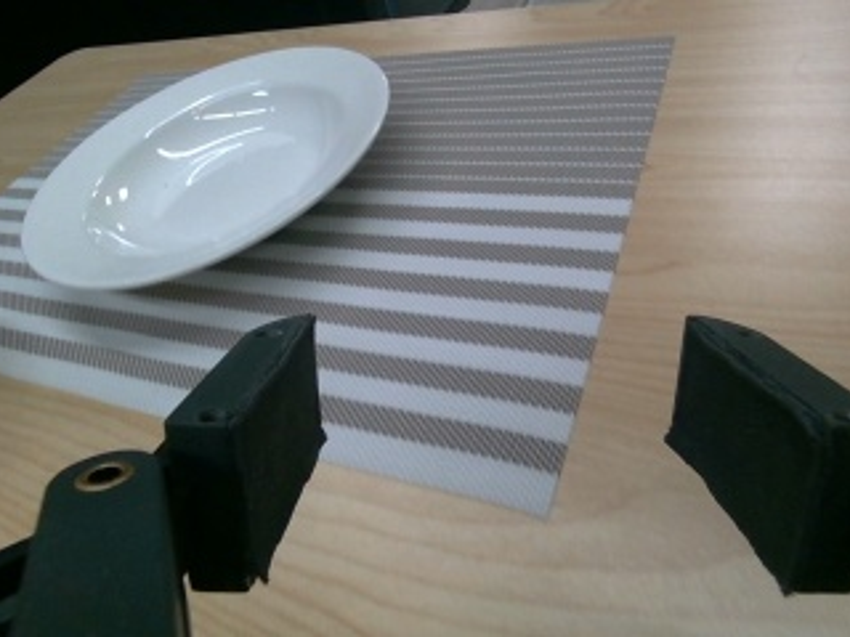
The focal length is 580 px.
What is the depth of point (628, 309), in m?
0.221
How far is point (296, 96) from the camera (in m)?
0.357
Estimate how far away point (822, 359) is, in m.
0.189
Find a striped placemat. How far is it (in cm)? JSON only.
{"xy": [444, 261], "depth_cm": 26.3}
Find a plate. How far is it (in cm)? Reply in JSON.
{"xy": [221, 155], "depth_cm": 36.0}
